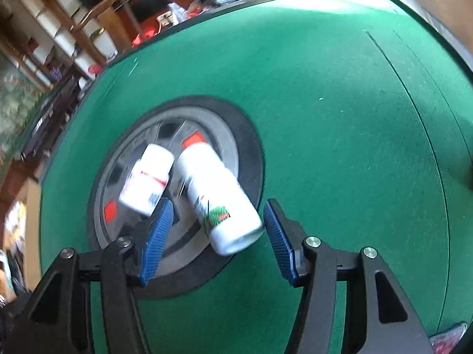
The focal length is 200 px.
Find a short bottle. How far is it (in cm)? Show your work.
Pixel: (148, 183)
Endpoints: (130, 170), (166, 187)
Span in pixels = √((166 - 130)² + (187 - 170)²) = 40 px
Physical span ≈ 3.4 cm
Distance = focal length · physical span / span in pixels = 200 · 3.4 / 40 = 17.0 cm
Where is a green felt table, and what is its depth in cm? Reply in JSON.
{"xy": [335, 123], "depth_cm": 14.2}
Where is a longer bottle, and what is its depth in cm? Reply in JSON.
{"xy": [219, 199], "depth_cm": 11.0}
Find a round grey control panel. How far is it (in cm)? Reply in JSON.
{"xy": [219, 123], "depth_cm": 19.7}
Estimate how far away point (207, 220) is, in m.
0.107
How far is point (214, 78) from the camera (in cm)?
24.4
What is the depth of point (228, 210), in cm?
10.6
